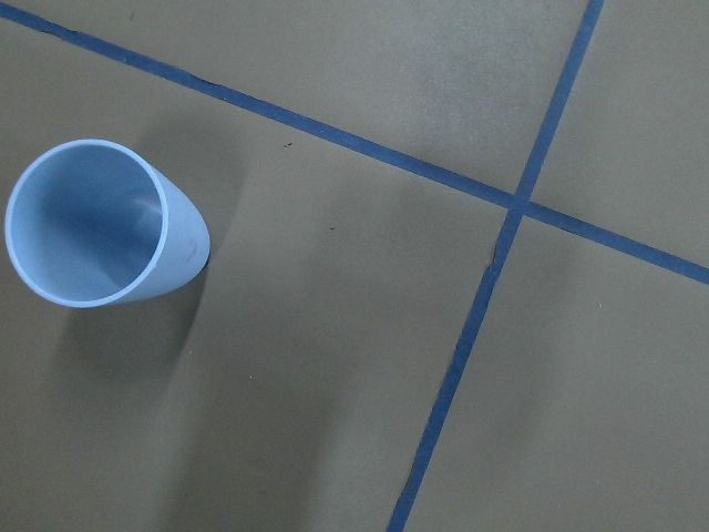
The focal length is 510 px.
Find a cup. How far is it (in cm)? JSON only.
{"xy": [102, 232], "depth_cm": 30.6}
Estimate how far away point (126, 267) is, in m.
0.318
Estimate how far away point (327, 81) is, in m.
0.349
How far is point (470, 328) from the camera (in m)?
0.334
